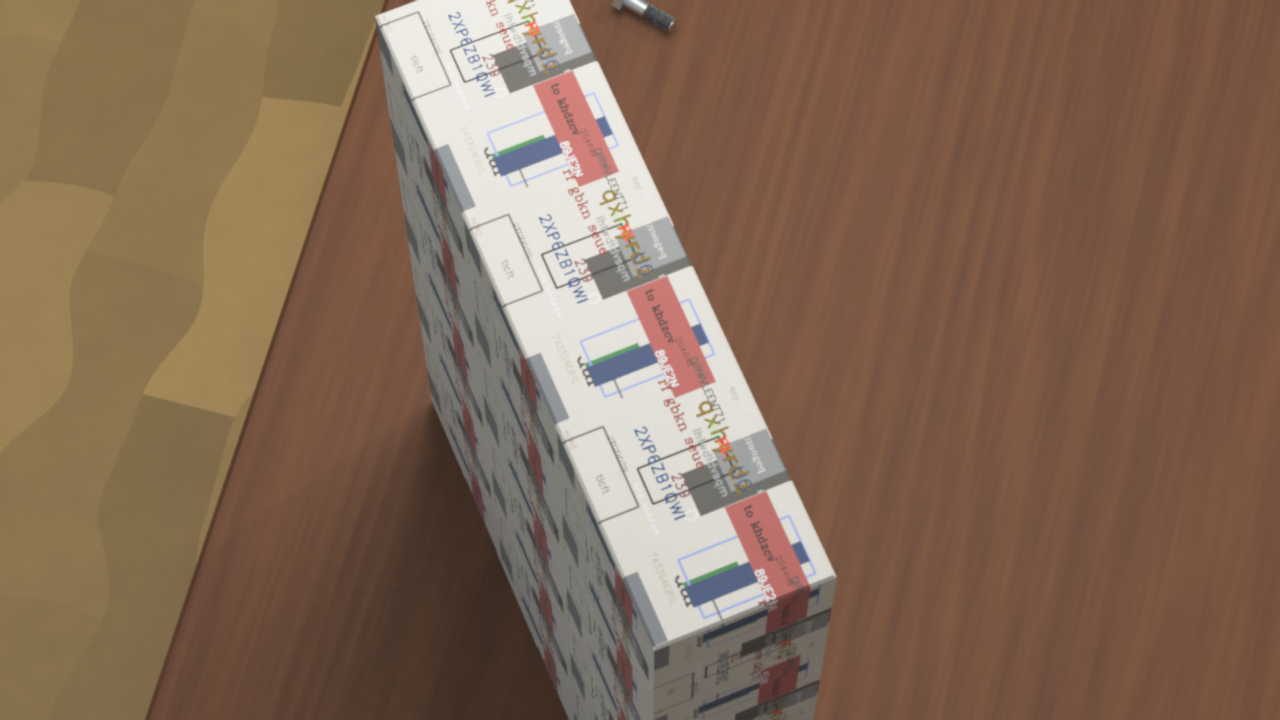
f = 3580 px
Prompt: Checking: how far is the bolt near column 647, row 13 from my camera right now?
Response: about 51.4 in

Prompt: How far would I have to move to get from the spot at pixel column 597, row 125 to the bolt near column 647, row 13 in a straight line?
Response: about 13.4 in

Prompt: 20 in — is the spot at pixel column 453, row 21 closer than that to the camera? True or false?
Response: false

Prompt: Depth reading at the spot at pixel column 547, row 581?
Response: about 43.6 in

Prompt: Estimate depth: the spot at pixel column 597, row 125.
Response: about 38.2 in

Prompt: In this picture, how far from the camera is the spot at pixel column 454, row 369?
Response: about 44.8 in

